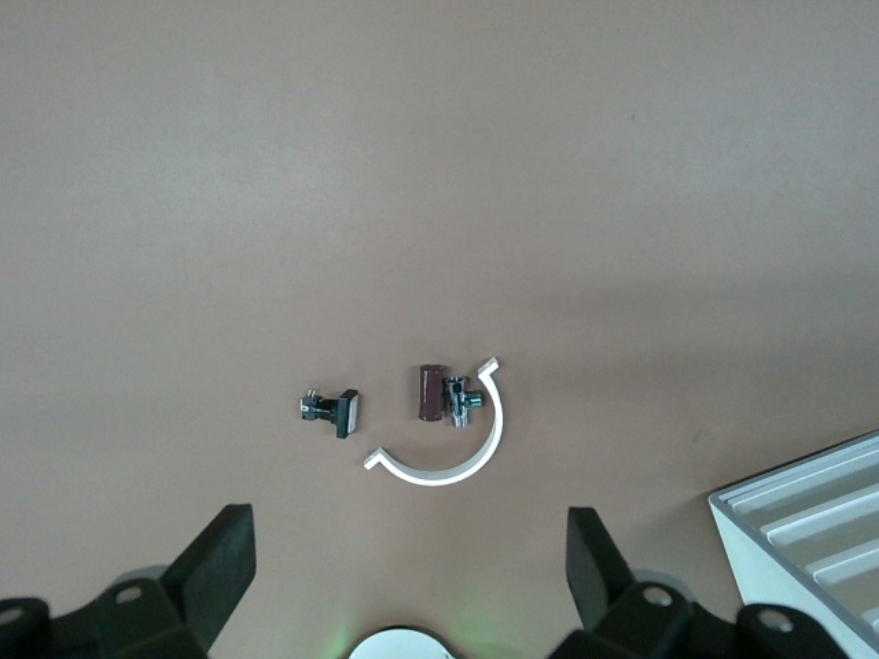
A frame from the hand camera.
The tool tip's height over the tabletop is 456 millimetres.
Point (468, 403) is 19 millimetres above the tabletop.
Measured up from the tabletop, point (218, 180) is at 0 millimetres.
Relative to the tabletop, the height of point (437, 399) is 26 millimetres.
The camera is 605 millimetres above the tabletop.
